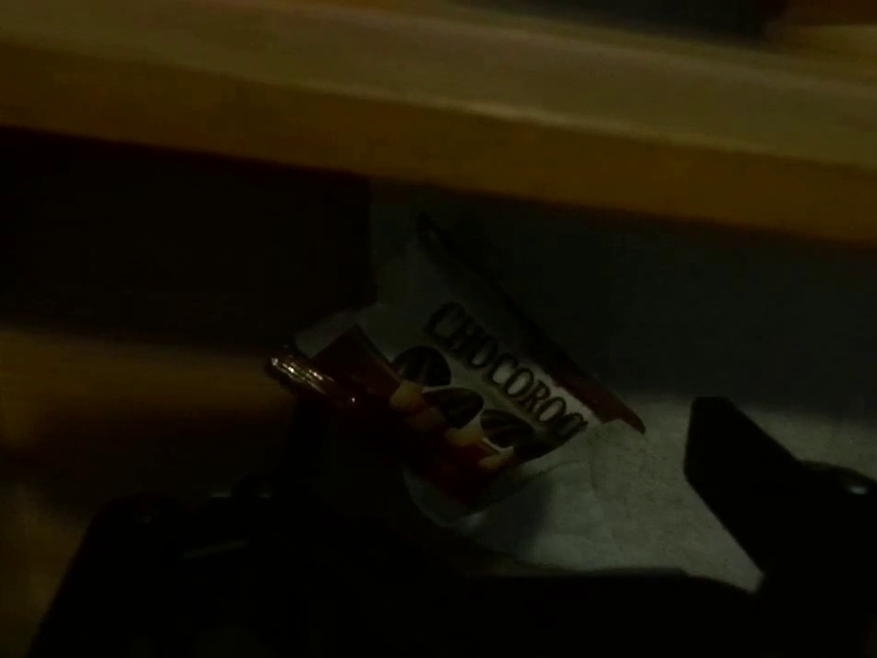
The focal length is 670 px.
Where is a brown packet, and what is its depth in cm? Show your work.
Pixel: (437, 357)
Edges: (399, 457), (527, 320)
Size in the image = sqrt((527 - 399)**2 + (457 - 320)**2) = 187 px
Actual size ~ 7.0 cm
Depth = focal length * actual size / size in the image = 670 * 7.0 / 187 = 25.1 cm
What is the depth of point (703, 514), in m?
0.276
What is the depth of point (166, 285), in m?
0.248
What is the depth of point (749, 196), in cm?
8.5
